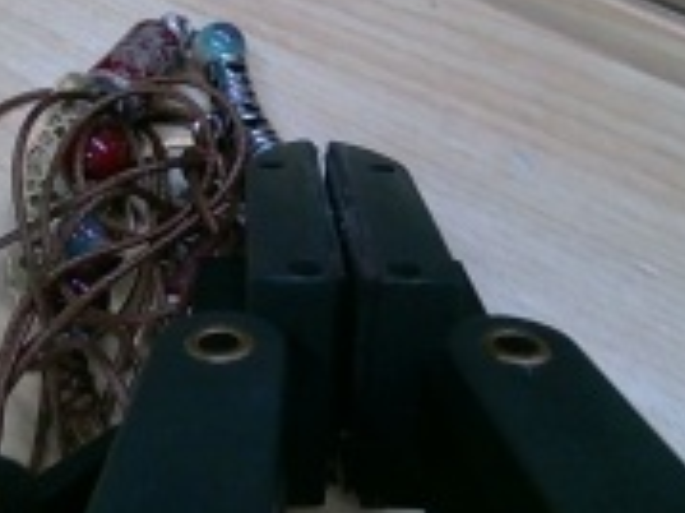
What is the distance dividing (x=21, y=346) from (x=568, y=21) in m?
0.099

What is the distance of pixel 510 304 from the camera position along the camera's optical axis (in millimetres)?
115

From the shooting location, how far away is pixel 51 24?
0.126 m

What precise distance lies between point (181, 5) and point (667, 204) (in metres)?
0.080

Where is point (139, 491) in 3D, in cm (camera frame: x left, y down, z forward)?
(1.4, 1.6, 5.5)

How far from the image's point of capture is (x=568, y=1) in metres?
0.140

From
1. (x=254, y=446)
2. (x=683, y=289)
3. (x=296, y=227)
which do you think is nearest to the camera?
(x=254, y=446)

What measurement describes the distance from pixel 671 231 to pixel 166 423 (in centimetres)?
8.7

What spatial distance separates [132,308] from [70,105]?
0.042 metres

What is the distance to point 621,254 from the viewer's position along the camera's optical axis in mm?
121

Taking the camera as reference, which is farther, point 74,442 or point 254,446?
point 74,442

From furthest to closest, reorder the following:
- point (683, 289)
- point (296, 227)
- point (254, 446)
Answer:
point (683, 289) → point (296, 227) → point (254, 446)

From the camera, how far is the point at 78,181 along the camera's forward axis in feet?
0.319

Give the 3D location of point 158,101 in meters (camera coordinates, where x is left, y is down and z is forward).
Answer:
(0.023, -0.020, 0.102)

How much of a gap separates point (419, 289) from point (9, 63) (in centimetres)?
8.1

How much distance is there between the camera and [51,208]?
0.106 meters

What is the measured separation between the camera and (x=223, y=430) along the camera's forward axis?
61 mm

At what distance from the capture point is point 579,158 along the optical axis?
127 millimetres

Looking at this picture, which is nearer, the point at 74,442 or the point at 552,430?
the point at 552,430

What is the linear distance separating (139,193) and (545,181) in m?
0.061

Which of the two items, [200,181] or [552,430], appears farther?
[200,181]

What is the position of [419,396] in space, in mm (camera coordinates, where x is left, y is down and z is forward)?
(-7, 13, 79)

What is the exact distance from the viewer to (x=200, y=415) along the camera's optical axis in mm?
63
